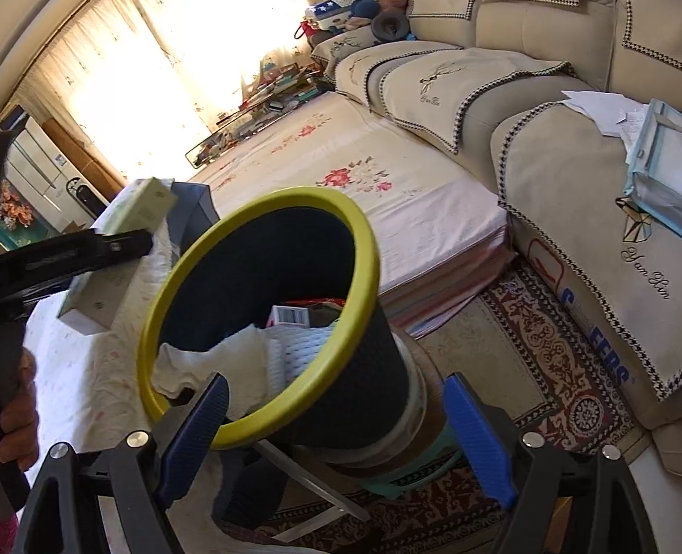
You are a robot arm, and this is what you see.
Estimate the distance from the camera to the surface at (190, 67).
Answer: About 1.96 meters from the camera.
How far does the camera sit from the surface at (348, 181)?
Answer: Looks like 1.15 meters.
How far off is the surface at (103, 385) from whoever took this picture?
Answer: It's about 0.16 meters away.
Find the depth of the surface at (276, 385).
Answer: Maybe 0.23 meters.
